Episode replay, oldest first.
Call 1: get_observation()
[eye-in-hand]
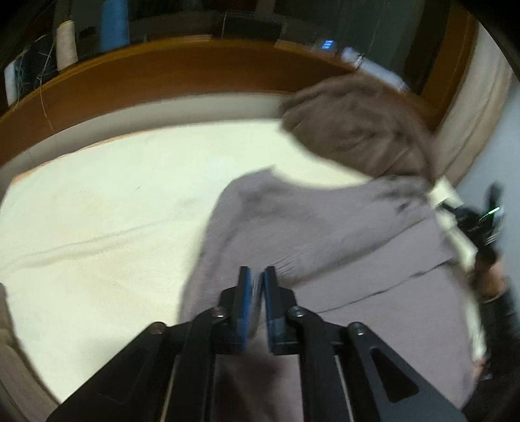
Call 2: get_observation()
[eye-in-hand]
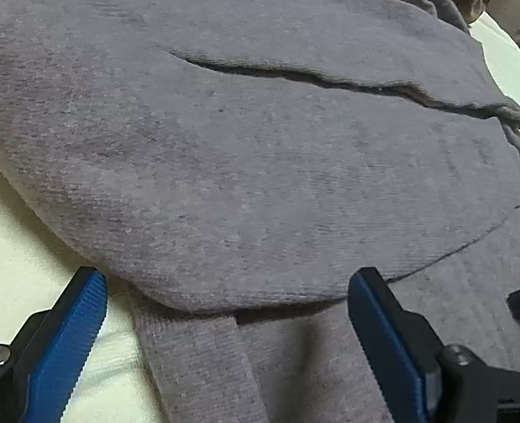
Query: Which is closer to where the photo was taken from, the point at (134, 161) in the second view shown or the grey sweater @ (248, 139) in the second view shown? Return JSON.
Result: {"answer": "point at (134, 161) in the second view shown"}
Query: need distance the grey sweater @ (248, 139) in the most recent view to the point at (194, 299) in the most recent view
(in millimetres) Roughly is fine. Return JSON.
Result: {"answer_mm": 74}
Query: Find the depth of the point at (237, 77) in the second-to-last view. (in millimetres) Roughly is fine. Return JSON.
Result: {"answer_mm": 274}
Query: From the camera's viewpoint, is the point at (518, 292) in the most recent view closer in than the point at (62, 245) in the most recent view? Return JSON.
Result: {"answer": false}
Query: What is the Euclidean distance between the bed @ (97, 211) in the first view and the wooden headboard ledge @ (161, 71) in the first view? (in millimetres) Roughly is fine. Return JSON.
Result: {"answer_mm": 228}
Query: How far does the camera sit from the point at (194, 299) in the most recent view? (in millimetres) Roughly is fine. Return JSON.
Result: {"answer_mm": 116}
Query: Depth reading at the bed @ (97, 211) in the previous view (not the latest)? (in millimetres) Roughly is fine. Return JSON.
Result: {"answer_mm": 182}
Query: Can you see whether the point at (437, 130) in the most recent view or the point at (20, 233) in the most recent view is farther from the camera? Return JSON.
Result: {"answer": "point at (437, 130) in the most recent view"}
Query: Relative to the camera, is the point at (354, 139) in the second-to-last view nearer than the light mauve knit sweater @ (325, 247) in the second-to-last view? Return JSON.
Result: {"answer": false}
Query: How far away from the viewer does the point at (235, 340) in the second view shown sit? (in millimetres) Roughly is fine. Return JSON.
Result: {"answer_mm": 119}
